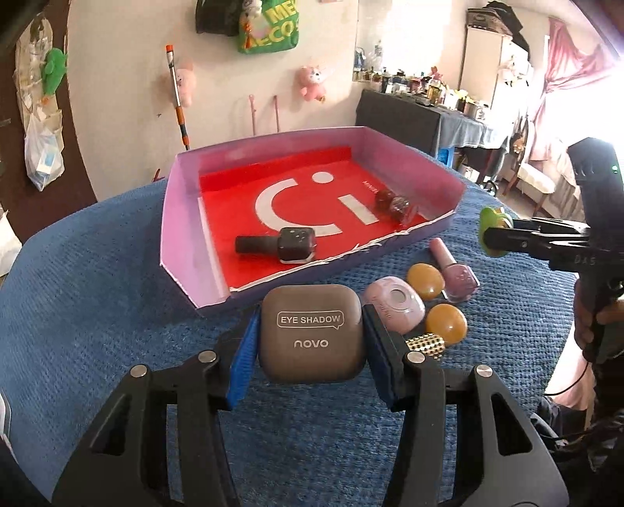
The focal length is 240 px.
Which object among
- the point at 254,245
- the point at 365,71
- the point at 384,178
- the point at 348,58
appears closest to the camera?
the point at 254,245

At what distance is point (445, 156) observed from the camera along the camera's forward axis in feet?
4.727

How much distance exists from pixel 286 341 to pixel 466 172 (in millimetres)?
2294

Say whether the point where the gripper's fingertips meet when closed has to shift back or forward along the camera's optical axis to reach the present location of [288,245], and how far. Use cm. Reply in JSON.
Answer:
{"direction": "forward", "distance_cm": 8.6}

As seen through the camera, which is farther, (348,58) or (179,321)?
(348,58)

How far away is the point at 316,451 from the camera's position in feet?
0.370

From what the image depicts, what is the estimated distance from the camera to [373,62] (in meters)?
1.281

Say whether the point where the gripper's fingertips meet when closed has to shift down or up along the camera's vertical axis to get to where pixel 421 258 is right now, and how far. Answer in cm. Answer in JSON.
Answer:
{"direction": "up", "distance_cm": 2.5}

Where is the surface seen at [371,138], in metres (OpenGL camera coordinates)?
(0.106, 0.190, -0.374)

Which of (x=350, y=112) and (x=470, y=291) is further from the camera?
(x=350, y=112)

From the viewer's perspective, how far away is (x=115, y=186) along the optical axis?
106.0cm

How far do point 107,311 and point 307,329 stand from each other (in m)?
0.213

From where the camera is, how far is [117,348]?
5.77 inches

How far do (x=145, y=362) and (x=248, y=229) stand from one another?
179mm

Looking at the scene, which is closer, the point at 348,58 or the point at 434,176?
the point at 434,176

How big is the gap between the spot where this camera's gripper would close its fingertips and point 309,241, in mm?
100

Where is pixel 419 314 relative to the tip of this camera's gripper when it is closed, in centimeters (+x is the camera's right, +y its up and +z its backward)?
(8.8, -1.7, -4.2)

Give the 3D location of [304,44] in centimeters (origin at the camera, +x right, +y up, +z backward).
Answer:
(-3.2, 121.0, -103.7)

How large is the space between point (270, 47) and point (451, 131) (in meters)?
1.072

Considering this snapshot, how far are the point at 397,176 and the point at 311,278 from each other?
246 millimetres

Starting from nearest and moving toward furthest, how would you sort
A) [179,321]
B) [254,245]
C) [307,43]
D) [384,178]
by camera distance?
1. [179,321]
2. [254,245]
3. [384,178]
4. [307,43]

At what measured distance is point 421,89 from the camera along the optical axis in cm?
133.7

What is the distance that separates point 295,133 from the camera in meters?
0.339

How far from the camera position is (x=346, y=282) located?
0.713ft

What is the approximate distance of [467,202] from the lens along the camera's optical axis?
1.140 feet

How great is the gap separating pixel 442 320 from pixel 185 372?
18.3 centimetres

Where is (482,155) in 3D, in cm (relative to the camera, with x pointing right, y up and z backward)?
(154.2, 84.4, -162.5)
